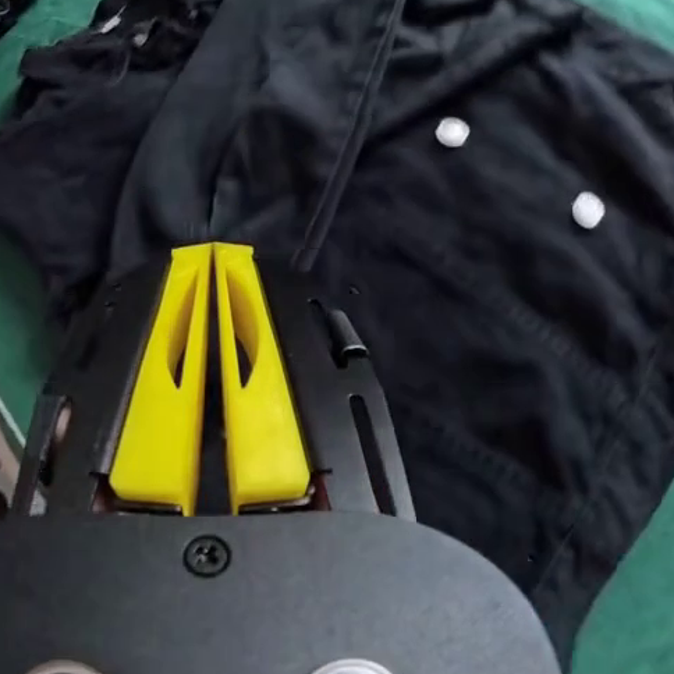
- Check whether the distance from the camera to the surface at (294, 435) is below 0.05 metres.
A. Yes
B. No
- B. No
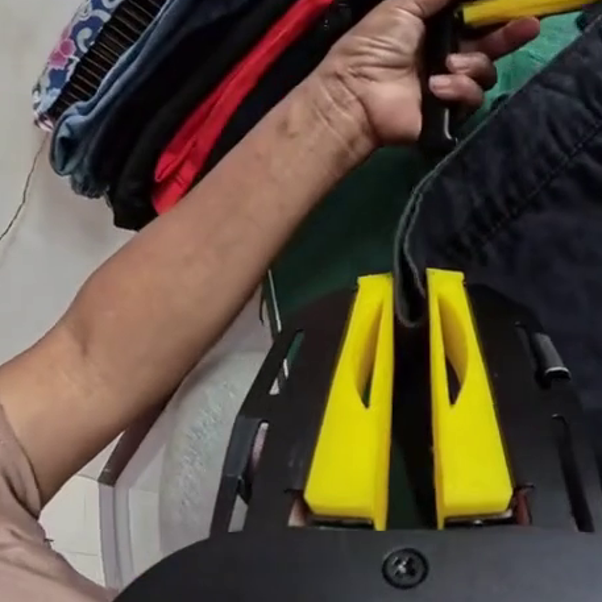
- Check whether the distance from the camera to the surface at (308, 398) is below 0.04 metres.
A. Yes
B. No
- B. No
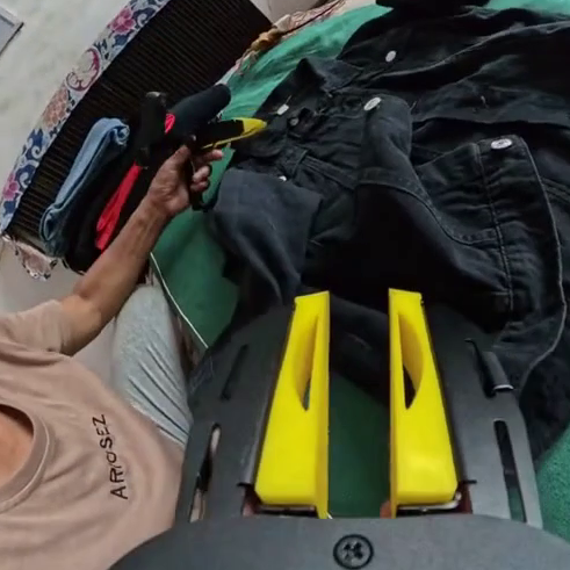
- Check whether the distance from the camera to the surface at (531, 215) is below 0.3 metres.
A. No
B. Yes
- B. Yes
